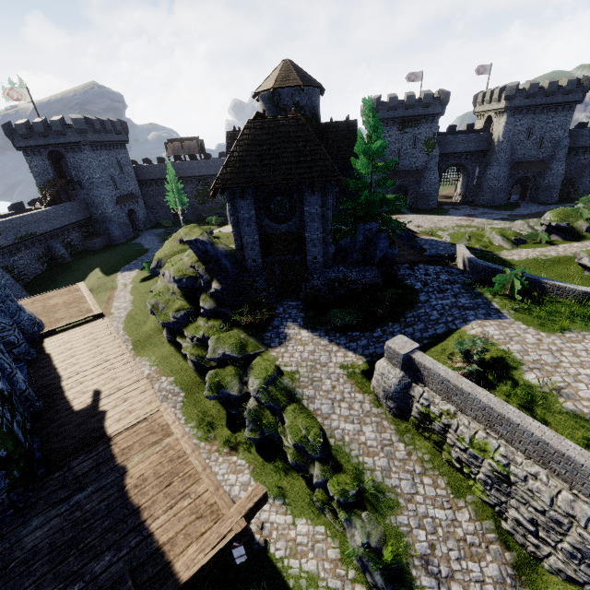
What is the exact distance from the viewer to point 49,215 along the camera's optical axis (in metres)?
38.2

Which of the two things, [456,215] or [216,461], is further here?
[456,215]

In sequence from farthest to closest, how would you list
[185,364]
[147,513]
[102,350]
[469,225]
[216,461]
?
1. [469,225]
2. [185,364]
3. [216,461]
4. [102,350]
5. [147,513]

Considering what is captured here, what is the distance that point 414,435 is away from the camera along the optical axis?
1194 centimetres

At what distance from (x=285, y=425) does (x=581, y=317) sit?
1388 cm

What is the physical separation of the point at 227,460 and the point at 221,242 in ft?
40.6

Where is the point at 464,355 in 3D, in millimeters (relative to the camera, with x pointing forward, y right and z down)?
(11633, 6671, 2381)

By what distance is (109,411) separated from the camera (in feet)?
27.6

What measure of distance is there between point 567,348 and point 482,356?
2997 mm

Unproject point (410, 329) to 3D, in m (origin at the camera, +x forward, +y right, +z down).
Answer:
(14.90, 5.84, 1.75)

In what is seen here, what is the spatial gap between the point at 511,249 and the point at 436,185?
29.4 meters

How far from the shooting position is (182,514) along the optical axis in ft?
19.0

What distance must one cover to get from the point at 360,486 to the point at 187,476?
6.96m

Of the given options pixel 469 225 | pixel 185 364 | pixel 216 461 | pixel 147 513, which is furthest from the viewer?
pixel 469 225

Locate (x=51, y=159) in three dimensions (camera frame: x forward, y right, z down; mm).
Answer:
(42438, -35077, -19561)

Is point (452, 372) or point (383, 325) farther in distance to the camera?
point (383, 325)

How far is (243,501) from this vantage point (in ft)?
19.3

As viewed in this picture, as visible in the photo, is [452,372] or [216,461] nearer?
[452,372]

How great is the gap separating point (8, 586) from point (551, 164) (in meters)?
68.1

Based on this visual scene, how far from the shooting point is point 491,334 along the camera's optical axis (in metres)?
12.6

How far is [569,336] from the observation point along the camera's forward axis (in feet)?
39.7

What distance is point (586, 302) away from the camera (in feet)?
44.2

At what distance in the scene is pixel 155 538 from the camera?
5.47 m
